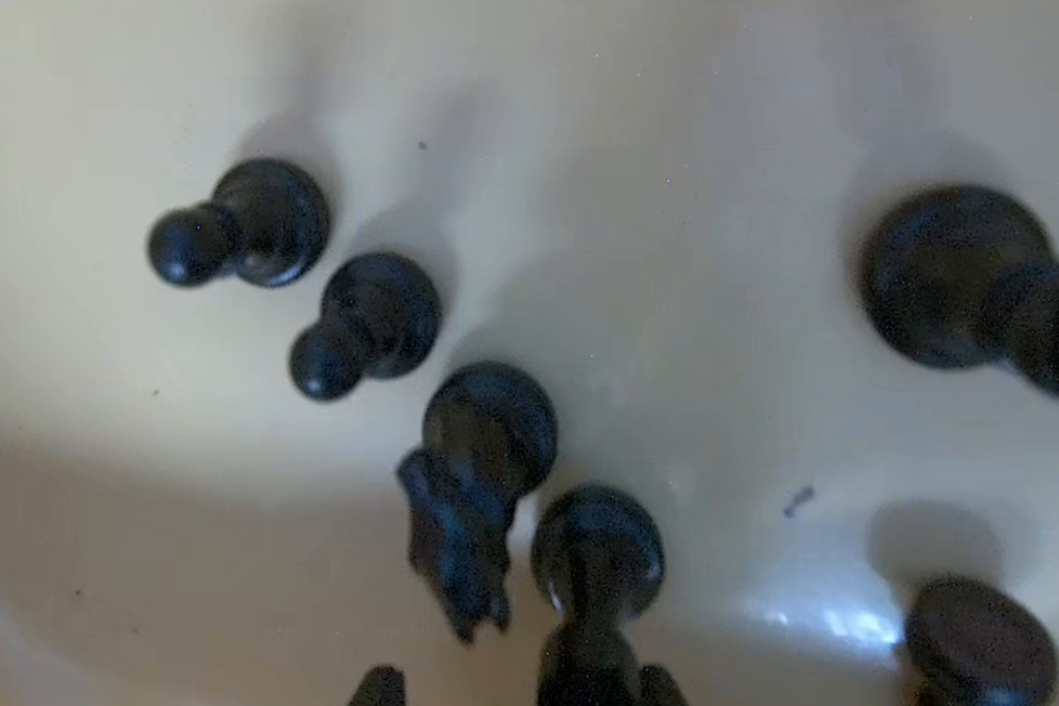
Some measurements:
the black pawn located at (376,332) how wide approx. 0.6 in
